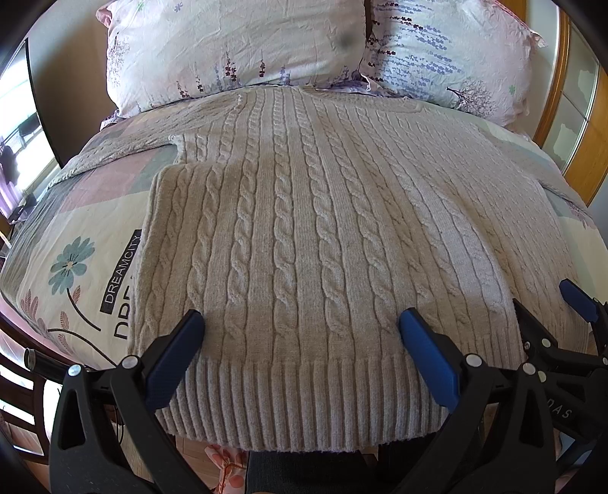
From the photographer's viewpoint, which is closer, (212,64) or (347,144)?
(347,144)

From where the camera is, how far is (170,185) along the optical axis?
0.440 ft

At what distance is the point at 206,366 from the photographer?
84mm

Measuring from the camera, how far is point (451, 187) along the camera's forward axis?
156 mm

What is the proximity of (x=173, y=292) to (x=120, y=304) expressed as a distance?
1.77 inches

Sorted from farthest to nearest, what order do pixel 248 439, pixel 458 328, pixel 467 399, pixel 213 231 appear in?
pixel 213 231, pixel 458 328, pixel 248 439, pixel 467 399

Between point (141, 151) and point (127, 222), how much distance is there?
0.415 ft

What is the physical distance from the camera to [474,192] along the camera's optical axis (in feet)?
0.517

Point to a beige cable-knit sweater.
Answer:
(304,228)

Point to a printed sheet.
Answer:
[76, 274]

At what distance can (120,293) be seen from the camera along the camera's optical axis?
0.107m

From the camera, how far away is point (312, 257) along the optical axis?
0.114 metres

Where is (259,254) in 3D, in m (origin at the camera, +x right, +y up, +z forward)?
(-0.022, -0.001, 0.115)

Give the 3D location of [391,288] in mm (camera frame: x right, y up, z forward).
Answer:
(43, -18, 105)

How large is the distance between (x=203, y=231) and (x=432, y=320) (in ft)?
0.420

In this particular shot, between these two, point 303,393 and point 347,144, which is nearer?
point 303,393

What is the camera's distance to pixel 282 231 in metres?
0.124

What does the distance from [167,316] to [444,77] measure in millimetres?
526

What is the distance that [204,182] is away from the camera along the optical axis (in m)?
0.142
